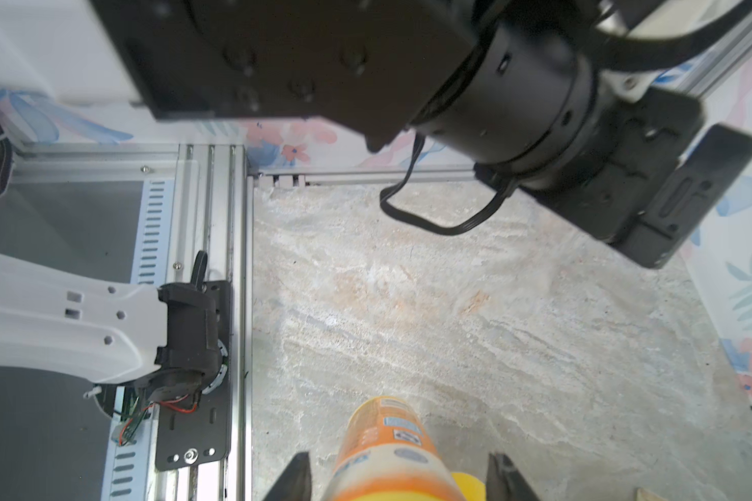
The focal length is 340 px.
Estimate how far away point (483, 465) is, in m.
0.42
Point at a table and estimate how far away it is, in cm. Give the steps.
Position in the image: (523, 342)
Edge pixels: (253, 360), (745, 394)
Span in pixels = sqrt((745 - 253)^2 + (394 - 360)^2) = 493 px
Actual span: about 71.8 cm
Distance = focal length * actual span / span in pixels = 340 * 71.8 / 493 = 49.5 cm
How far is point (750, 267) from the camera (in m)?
0.53
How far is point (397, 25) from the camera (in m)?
0.07
